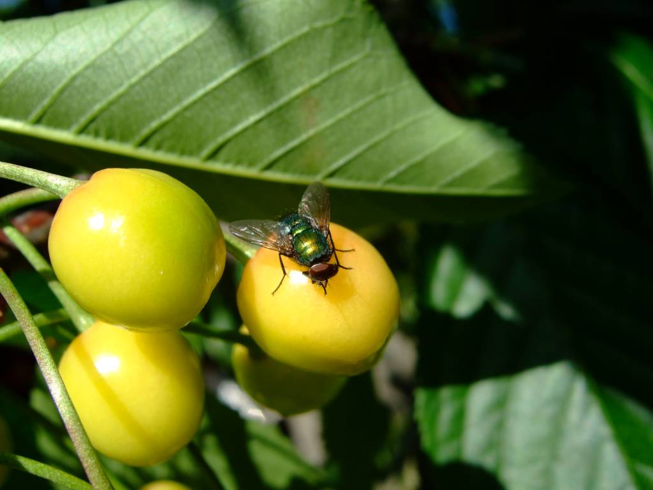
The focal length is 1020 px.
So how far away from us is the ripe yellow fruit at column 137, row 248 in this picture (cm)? It's 10.2 cm away.
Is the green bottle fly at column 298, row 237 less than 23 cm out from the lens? yes
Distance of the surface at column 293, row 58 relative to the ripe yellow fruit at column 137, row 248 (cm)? roughly 3.8 cm
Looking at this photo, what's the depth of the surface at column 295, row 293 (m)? 0.111 m.
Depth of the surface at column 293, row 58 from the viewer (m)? 0.128 m or so.
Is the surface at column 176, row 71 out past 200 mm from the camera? no
